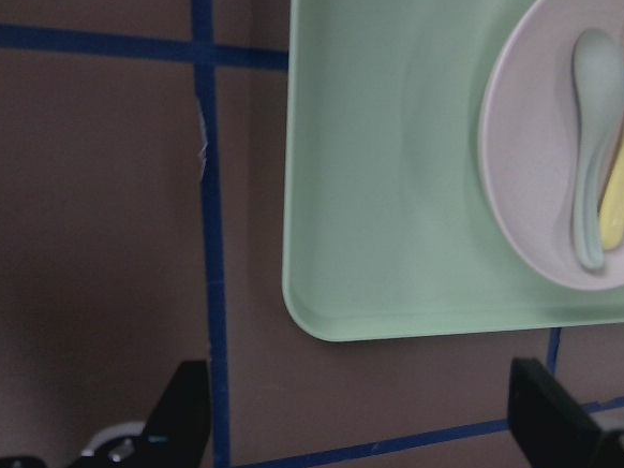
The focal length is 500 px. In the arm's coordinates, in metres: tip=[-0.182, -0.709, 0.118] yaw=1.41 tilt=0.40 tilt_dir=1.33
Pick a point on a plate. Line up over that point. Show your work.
Plate: pixel (529, 115)
Spot straight below the gripper: (262, 275)
Gap right in the picture ≈ 0.165 m
Gap up in the picture ≈ 0.081 m
Picture right, in the arm's axes = (cos(yaw), sin(yaw)) = (cos(1.41), sin(1.41)) = (0.160, 0.987)
Picture up, in the arm's axes = (-sin(yaw), cos(yaw)) = (-0.987, 0.160)
Move = gap right * picture right + gap up * picture up = 0.165 * (0.160, 0.987) + 0.081 * (-0.987, 0.160) = (-0.054, 0.176) m
New position = tip + move = (-0.182, -0.709) + (-0.054, 0.176) = (-0.236, -0.533) m
Length of the move = sqrt((-0.054)^2 + 0.176^2) = 0.184 m
Lined up before the move (within 0.02 m)? 0.184 >= 0.02, so no
